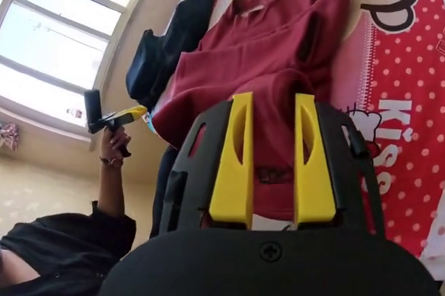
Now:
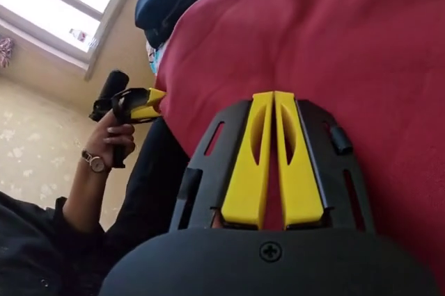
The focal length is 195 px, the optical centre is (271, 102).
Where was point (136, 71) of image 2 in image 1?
[134, 134]
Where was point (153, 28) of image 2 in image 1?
[145, 97]
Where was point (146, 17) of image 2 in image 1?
[137, 89]
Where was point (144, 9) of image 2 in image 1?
[134, 85]
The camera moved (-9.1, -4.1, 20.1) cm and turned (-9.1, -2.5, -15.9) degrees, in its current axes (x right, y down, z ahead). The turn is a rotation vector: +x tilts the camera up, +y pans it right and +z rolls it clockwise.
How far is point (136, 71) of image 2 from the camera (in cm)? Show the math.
Same point in image 1: (134, 134)
Lens distortion: too large to triangulate
Depth ≈ 120.2 cm
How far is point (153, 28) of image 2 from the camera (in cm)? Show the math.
Same point in image 1: (145, 97)
Lens distortion: too large to triangulate
Depth ≈ 54.7 cm
